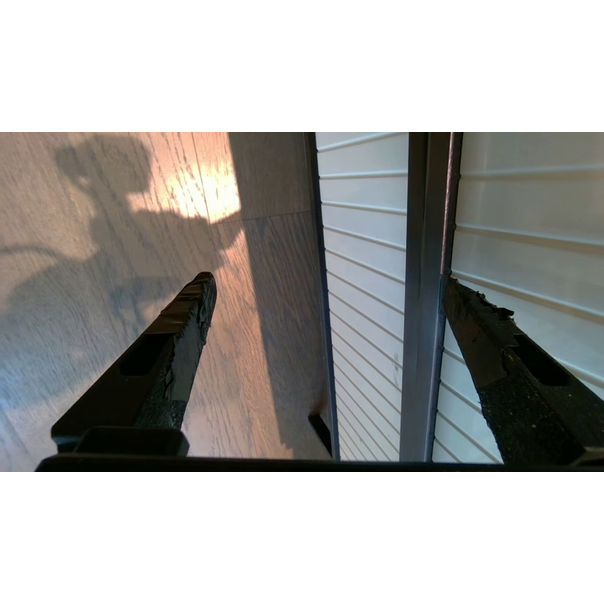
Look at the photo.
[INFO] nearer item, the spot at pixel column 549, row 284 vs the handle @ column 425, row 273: The spot at pixel column 549, row 284
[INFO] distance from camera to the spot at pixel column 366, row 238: 20 centimetres
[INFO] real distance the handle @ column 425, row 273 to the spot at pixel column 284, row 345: 32 centimetres
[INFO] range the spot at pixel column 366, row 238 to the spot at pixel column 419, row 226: 6 centimetres
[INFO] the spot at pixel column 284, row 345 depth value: 45 centimetres
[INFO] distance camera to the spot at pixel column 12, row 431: 34 centimetres
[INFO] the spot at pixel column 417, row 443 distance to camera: 19 centimetres
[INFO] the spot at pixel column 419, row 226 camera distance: 14 centimetres
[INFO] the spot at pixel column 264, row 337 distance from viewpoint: 43 centimetres
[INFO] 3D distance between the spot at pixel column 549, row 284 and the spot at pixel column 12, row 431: 50 centimetres
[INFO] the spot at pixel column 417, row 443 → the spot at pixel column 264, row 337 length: 28 centimetres
